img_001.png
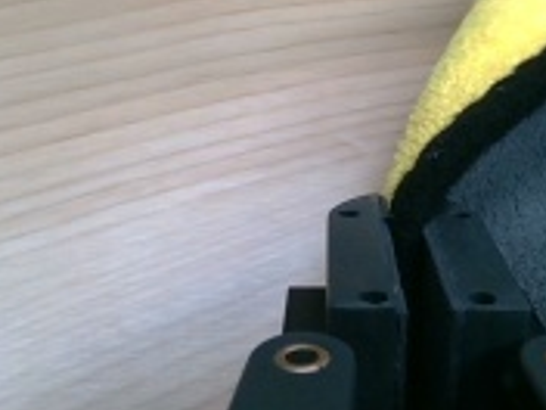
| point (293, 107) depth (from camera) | 0.173 m. |
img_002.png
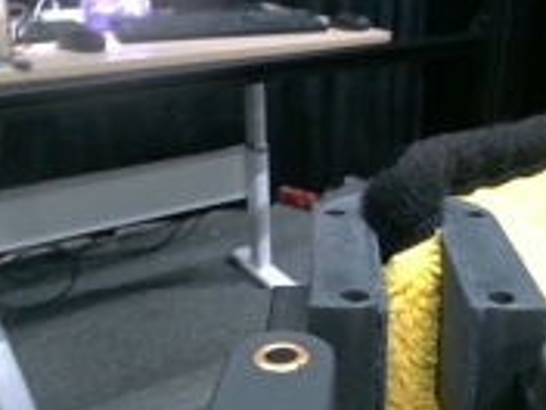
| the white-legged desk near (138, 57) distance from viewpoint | 1.167 m. |
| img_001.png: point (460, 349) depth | 0.076 m. |
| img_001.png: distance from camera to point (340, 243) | 0.093 m. |
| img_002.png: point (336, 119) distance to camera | 2.231 m. |
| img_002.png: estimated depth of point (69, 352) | 1.605 m. |
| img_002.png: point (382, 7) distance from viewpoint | 2.268 m. |
